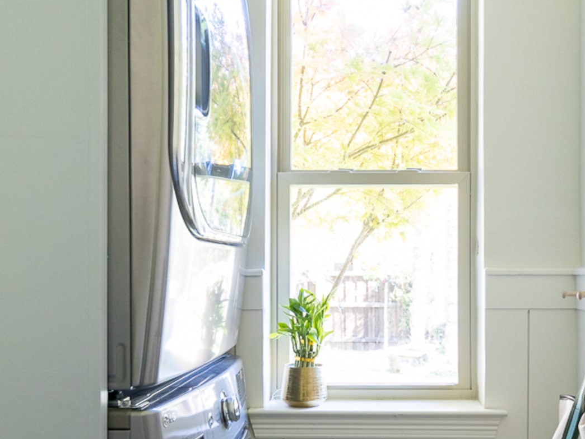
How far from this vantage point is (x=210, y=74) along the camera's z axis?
152cm

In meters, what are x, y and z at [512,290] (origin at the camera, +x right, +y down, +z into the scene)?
(0.54, 0.17, 1.98)

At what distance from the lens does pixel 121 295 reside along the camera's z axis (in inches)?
49.4

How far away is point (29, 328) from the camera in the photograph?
4.06ft

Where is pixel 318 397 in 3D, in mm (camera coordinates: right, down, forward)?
(67, 433, 2015)

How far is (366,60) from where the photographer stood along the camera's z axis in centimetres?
223

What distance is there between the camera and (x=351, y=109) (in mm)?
2219

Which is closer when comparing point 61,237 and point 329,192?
point 61,237

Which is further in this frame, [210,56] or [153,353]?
[210,56]

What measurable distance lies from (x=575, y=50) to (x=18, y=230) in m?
1.39

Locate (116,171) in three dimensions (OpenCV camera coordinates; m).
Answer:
(-0.25, -0.07, 1.26)

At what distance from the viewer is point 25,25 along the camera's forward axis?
1.26 meters

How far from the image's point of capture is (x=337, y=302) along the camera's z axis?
2.20m

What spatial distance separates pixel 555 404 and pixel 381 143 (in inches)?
31.6

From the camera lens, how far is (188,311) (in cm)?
144

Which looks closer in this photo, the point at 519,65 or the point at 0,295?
the point at 0,295

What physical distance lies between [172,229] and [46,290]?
202 millimetres

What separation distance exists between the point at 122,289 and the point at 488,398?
3.49 feet

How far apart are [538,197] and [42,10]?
4.05 feet

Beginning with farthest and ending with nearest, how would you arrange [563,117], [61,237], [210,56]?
1. [563,117]
2. [210,56]
3. [61,237]

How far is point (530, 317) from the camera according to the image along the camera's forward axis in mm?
1972

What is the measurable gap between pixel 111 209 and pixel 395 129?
1.10 m

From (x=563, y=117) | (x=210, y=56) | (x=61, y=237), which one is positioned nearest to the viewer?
(x=61, y=237)
